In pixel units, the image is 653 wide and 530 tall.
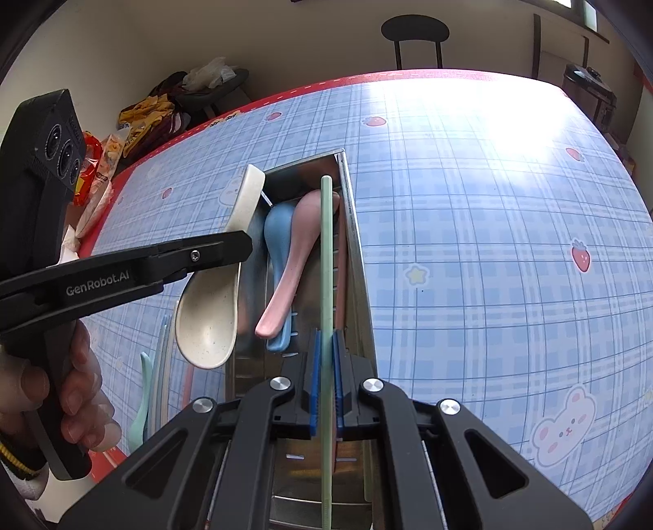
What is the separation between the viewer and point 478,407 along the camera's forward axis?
124mm

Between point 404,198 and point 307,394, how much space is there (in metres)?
0.18

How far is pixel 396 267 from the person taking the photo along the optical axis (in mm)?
185

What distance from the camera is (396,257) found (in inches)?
7.40

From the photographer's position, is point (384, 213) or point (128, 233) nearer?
point (384, 213)

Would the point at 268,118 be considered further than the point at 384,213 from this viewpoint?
Yes

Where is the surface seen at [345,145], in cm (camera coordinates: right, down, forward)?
(2.4, -14.4, 26.2)

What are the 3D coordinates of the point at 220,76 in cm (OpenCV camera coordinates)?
(-41.3, -77.3, 70.7)

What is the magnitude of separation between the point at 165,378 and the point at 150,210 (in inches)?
12.18

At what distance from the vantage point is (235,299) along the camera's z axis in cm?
13.8

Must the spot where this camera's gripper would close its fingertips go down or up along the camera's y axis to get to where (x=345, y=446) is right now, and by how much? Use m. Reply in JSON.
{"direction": "down", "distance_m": 0.082}

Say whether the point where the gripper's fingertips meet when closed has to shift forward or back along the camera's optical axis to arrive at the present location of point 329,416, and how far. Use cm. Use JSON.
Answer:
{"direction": "back", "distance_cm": 1.9}

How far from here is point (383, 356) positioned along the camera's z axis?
161 mm

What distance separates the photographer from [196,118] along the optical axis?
0.81 m

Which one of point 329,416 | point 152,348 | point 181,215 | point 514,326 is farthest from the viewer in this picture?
point 181,215

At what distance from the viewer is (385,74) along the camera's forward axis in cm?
32.6

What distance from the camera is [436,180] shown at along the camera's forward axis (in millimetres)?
206

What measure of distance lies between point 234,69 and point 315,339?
114.7cm

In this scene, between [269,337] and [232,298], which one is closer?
[232,298]

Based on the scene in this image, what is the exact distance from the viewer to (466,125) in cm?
22.5

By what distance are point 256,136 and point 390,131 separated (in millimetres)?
206

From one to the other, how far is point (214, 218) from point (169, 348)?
0.16 meters

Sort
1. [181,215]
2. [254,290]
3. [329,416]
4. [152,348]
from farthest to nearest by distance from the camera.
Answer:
1. [181,215]
2. [152,348]
3. [254,290]
4. [329,416]

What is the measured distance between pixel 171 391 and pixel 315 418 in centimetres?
21.3

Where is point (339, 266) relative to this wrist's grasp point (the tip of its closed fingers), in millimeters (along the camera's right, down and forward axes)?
(10, -40, 56)

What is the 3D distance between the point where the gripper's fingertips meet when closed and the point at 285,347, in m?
0.05

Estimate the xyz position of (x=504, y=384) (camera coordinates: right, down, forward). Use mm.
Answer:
(120, 76, 123)
